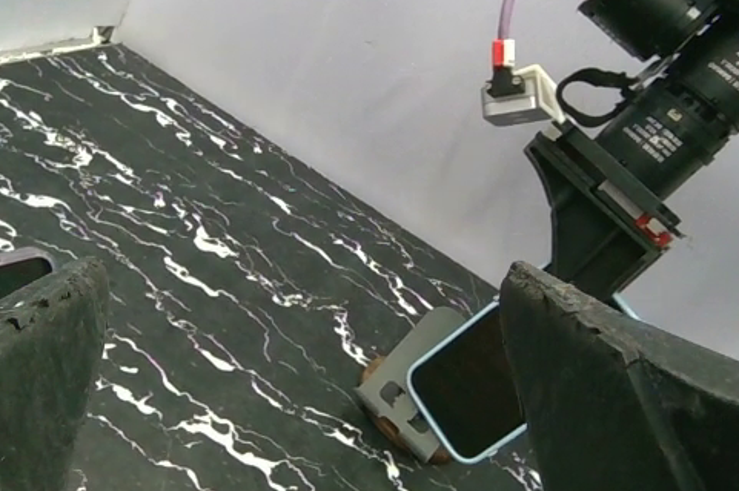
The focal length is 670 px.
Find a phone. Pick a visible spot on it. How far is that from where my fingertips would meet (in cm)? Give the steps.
Where the fingertips would meet: at (302, 271), depth: about 14.9 cm
Phone: at (458, 378), depth: about 44.0 cm
Ahead = object depth - fingertip depth = 44.0 - 14.9 = 29.1 cm
Right of the fingertips: about 9.8 cm
Down from the fingertips: about 10.6 cm
Total distance = sqrt(ahead^2 + right^2 + down^2) = sqrt(29.1^2 + 9.8^2 + 10.6^2) = 32.5 cm
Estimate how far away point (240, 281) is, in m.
0.544
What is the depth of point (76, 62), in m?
0.728
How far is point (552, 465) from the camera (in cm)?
11.7
